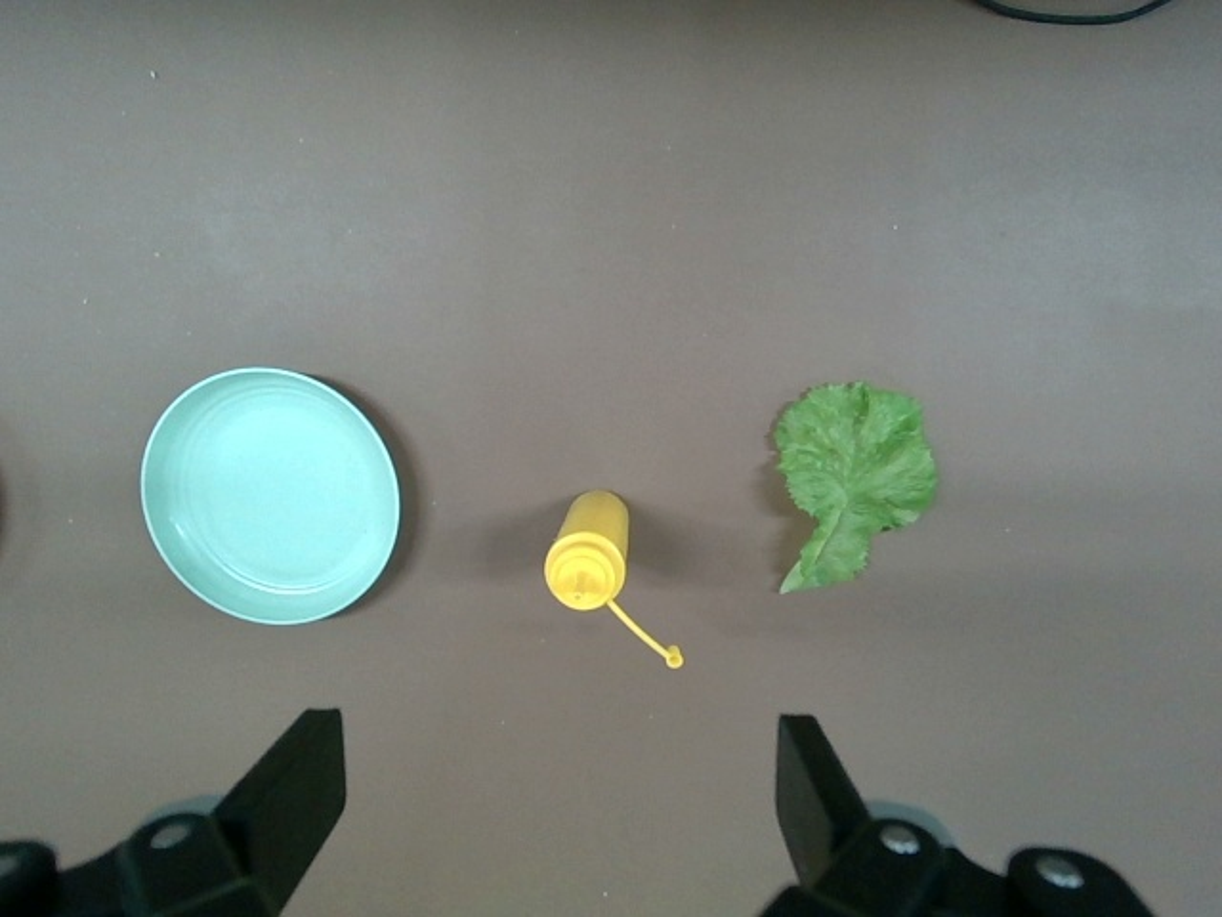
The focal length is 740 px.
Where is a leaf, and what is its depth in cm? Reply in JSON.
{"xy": [860, 469], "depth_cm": 54.8}
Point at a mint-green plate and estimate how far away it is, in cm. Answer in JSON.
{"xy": [270, 486], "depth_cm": 57.3}
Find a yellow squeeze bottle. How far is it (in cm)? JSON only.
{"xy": [587, 558], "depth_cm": 42.5}
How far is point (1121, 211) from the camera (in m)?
0.52
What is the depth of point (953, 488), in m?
0.56
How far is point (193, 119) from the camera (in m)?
0.54
